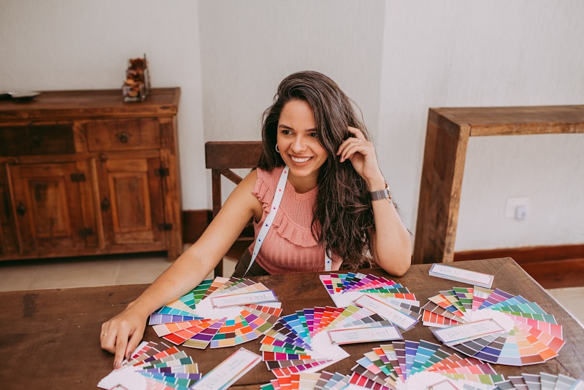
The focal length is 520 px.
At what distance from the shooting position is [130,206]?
9.74 feet

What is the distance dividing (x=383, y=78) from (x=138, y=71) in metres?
1.38

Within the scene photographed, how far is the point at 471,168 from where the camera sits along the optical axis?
3.04 metres

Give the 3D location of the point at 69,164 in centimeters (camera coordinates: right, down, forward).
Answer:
(-122, -17, 284)

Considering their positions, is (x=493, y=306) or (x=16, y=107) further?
(x=16, y=107)

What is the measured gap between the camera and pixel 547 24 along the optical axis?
112 inches

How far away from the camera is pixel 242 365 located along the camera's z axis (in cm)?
111

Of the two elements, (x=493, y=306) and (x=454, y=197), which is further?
(x=454, y=197)

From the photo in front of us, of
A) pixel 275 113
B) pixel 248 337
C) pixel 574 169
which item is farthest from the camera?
pixel 574 169

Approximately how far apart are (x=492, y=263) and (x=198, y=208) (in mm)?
2168

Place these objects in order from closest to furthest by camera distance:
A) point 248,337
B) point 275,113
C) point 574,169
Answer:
point 248,337 < point 275,113 < point 574,169

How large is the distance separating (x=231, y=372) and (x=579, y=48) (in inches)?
109

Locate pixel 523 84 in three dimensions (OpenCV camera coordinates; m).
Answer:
(1.32, -0.63, 2.95)

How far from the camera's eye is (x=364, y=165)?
1.61m

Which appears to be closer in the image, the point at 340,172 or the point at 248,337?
the point at 248,337

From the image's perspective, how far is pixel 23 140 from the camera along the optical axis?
2.75 m

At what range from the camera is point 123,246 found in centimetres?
305

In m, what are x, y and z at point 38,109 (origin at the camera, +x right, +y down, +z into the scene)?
(-1.31, -0.44, 2.68)

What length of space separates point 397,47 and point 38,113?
6.39 feet

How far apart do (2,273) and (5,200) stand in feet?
1.58

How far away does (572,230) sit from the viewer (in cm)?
324

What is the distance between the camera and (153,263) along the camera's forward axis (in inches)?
124

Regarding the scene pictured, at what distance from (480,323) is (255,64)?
6.96 ft
